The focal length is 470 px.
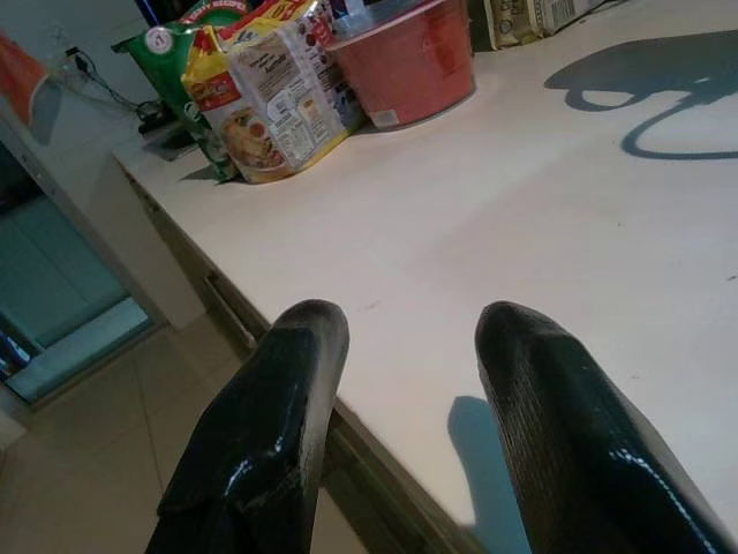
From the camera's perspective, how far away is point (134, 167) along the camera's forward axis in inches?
36.56

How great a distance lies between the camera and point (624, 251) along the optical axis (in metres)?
0.178

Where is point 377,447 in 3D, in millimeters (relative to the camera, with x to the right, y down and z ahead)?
(1, 57, 156)

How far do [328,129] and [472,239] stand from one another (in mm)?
283

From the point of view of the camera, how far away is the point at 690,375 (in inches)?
5.01

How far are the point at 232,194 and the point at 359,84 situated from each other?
170 mm

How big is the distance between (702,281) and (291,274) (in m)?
0.200

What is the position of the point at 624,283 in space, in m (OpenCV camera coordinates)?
(0.088, 0.002, 0.165)

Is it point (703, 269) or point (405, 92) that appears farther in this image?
point (405, 92)

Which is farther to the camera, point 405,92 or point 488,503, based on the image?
point 405,92

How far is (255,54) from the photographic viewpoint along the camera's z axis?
0.400m

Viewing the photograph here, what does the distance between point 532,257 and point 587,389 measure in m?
0.138

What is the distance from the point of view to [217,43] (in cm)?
39.1

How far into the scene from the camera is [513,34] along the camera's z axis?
0.511 meters

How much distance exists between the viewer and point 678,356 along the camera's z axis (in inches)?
5.25

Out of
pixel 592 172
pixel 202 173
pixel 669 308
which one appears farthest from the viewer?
pixel 202 173

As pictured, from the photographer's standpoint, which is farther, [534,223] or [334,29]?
[334,29]

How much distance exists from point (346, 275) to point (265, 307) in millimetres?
48

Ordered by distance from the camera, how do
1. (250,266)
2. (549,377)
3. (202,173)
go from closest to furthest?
(549,377) → (250,266) → (202,173)

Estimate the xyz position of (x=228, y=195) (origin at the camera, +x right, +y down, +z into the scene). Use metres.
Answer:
(-0.150, -0.085, 0.485)

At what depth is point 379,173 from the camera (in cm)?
36.0

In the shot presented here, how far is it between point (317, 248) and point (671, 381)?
0.207 m

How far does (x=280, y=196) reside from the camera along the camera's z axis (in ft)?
1.352
